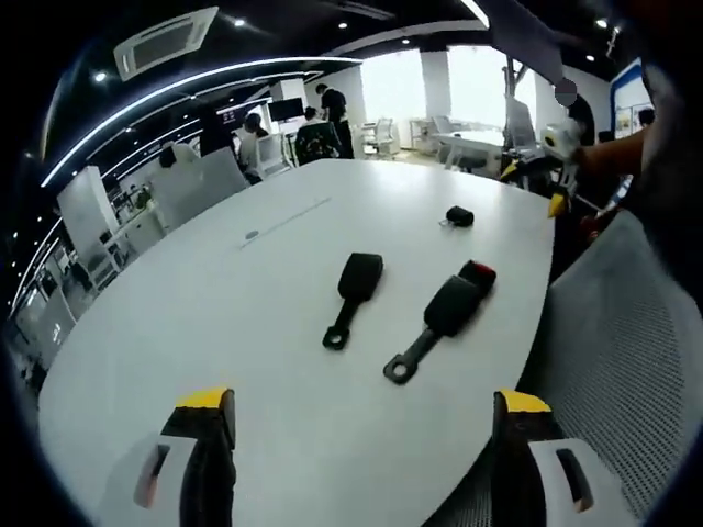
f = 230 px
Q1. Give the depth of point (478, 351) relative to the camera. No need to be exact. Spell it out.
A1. Twenty-three centimetres

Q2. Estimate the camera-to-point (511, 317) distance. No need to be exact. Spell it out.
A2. Twenty-six centimetres

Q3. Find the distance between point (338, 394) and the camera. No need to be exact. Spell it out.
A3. Twenty-two centimetres

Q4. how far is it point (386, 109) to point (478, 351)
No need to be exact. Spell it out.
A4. Four hundred eighty-three centimetres

